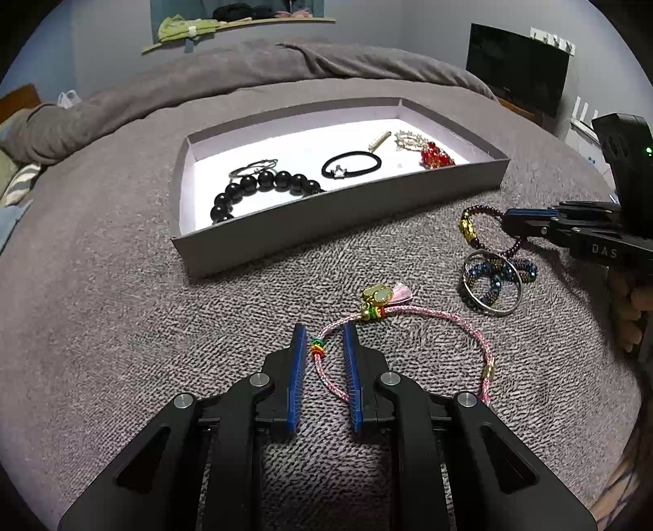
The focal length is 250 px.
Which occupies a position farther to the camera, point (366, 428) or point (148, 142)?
point (148, 142)

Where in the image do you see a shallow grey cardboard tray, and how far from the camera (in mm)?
(338, 208), 143 mm

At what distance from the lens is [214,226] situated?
116 millimetres

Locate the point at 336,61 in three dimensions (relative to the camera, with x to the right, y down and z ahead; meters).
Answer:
(0.028, -0.562, 0.529)

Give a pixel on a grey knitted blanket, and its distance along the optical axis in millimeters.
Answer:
(121, 327), 115 millimeters

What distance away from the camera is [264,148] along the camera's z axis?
0.250 metres

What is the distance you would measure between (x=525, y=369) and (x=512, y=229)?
0.119 meters

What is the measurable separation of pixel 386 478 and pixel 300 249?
0.128m

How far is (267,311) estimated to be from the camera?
125 millimetres

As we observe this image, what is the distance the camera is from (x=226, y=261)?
13.6cm

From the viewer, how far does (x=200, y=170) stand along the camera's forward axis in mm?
229

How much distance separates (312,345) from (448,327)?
0.223 feet

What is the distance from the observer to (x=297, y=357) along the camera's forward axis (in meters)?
0.090

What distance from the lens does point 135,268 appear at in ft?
0.474

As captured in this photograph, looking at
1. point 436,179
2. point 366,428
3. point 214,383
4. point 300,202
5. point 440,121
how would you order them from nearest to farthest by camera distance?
1. point 366,428
2. point 214,383
3. point 300,202
4. point 436,179
5. point 440,121

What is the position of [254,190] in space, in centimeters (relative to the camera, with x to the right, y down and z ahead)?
(-5.9, -6.1, 19.4)

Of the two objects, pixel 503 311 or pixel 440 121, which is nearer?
pixel 503 311

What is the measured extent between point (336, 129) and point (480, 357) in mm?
284

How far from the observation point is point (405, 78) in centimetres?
59.9

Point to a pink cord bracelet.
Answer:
(449,319)
